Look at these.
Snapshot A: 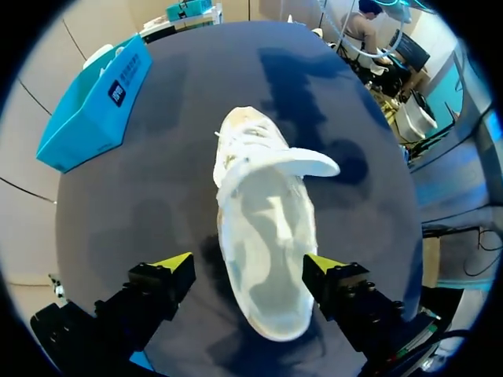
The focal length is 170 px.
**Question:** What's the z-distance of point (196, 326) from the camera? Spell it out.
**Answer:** Nineteen centimetres.

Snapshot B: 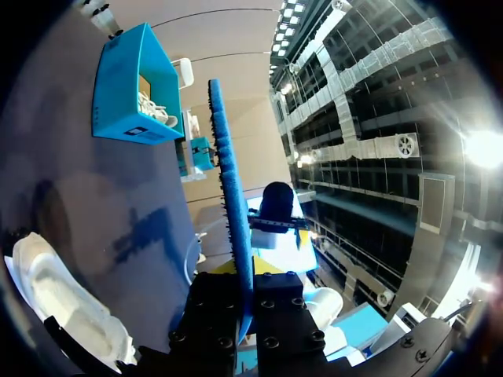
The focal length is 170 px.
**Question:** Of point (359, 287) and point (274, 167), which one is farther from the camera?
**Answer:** Point (359, 287).

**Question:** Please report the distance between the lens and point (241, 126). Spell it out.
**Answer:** Two hundred forty centimetres.

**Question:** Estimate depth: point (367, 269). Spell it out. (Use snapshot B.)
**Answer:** Three hundred seventy-nine centimetres.

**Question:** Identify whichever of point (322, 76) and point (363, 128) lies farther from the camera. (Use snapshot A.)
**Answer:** Point (322, 76).

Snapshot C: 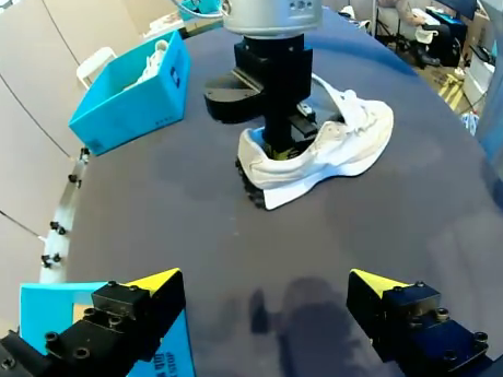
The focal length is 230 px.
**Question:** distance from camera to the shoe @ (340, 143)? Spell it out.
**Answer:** Twenty-nine centimetres.

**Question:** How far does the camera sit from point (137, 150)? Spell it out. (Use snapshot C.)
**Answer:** Fifty-two centimetres.

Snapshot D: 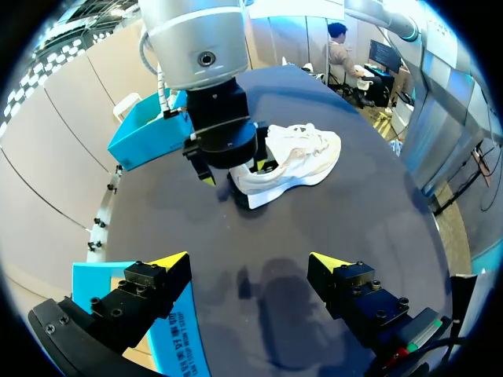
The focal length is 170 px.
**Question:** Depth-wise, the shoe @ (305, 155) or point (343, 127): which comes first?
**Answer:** The shoe @ (305, 155).

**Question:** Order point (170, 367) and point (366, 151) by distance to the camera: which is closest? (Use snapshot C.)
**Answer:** Point (170, 367).

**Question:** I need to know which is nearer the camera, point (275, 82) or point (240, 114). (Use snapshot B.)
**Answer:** Point (240, 114).

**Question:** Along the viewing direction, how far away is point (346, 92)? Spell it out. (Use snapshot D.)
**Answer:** One hundred seventy-five centimetres.

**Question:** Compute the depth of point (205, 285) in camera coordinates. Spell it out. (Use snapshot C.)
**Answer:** Thirty-two centimetres.

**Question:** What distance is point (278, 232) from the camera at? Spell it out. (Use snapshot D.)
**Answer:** Thirty-two centimetres.

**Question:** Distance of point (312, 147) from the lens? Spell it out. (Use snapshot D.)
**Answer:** Thirty centimetres.

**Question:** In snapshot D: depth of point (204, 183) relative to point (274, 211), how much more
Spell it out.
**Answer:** Seven centimetres.

